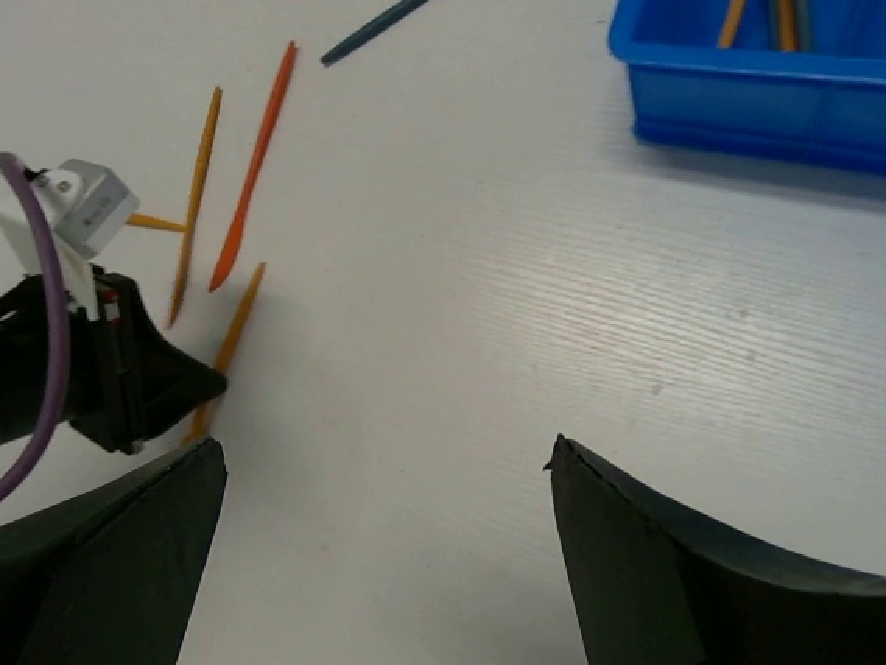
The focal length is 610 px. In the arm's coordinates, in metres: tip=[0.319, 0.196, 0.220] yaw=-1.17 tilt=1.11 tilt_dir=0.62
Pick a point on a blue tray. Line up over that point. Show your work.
Blue tray: at (833, 108)
Going straight down, the gripper lands at: (555, 472)
Offset right in the image ≈ 0.133 m
Offset up in the image ≈ 0.148 m
Image right, in the arm's axes = (cos(yaw), sin(yaw)) = (cos(-1.17), sin(-1.17)) = (0.390, -0.921)
Image up, in the arm's axes = (-sin(yaw), cos(yaw)) = (0.921, 0.390)
Move = offset right * image right + offset up * image up = 0.133 * (0.390, -0.921) + 0.148 * (0.921, 0.390) = (0.188, -0.065) m
Goal = tip + move = (0.319, 0.196) + (0.188, -0.065) = (0.507, 0.131) m
Distance to move = sqrt(0.188^2 + (-0.065)^2) = 0.199 m
Lined up before moving (within 0.02 m)? 0.199 >= 0.02, so no
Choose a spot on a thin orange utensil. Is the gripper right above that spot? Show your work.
Thin orange utensil: at (228, 257)
Going straight down, the gripper lands at: (555, 472)
Offset right in the image ≈ -0.229 m
Offset up in the image ≈ 0.156 m
Image right, in the arm's axes = (cos(yaw), sin(yaw)) = (cos(-1.17), sin(-1.17)) = (0.390, -0.921)
Image up, in the arm's axes = (-sin(yaw), cos(yaw)) = (0.921, 0.390)
Move = offset right * image right + offset up * image up = -0.229 * (0.390, -0.921) + 0.156 * (0.921, 0.390) = (0.054, 0.272) m
Goal = tip + move = (0.319, 0.196) + (0.054, 0.272) = (0.373, 0.468) m
Distance to move = sqrt(0.054^2 + 0.272^2) = 0.277 m
Lined up (within 0.02 m)? 0.277 >= 0.02, so no
